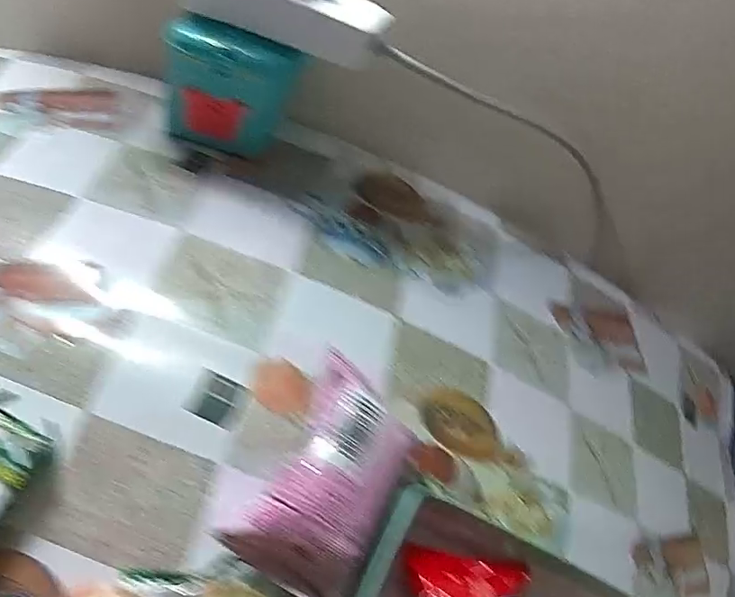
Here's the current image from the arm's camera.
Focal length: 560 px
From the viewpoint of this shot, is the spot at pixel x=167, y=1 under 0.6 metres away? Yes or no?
yes

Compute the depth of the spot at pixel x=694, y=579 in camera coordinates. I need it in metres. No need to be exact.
0.32 metres

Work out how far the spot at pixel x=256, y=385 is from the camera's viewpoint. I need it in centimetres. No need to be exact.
26 centimetres

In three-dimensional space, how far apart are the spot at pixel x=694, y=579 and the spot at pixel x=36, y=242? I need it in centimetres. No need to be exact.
48 centimetres

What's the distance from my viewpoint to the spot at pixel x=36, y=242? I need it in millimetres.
260 millimetres

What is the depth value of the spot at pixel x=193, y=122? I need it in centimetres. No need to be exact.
34 centimetres

